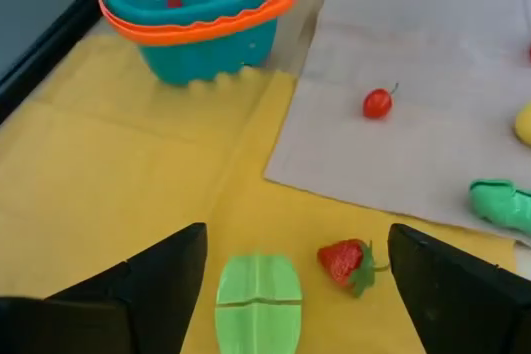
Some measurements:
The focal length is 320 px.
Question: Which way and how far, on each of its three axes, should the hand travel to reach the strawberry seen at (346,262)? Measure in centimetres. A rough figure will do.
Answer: 4 right, then 6 down, then 8 forward

